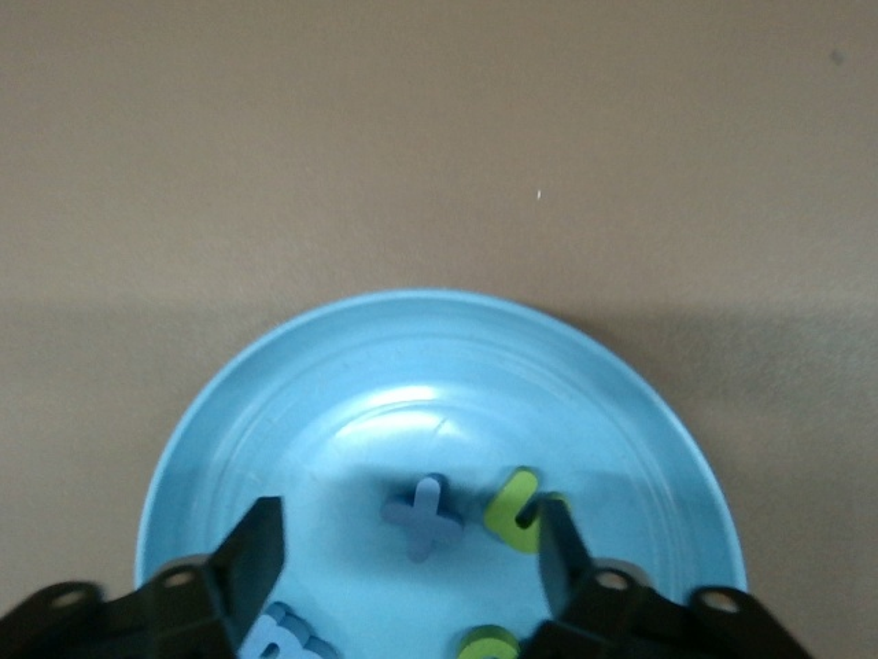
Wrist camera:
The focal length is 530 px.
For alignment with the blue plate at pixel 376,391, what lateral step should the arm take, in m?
0.014m left
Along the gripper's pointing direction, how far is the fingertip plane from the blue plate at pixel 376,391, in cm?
3.1cm
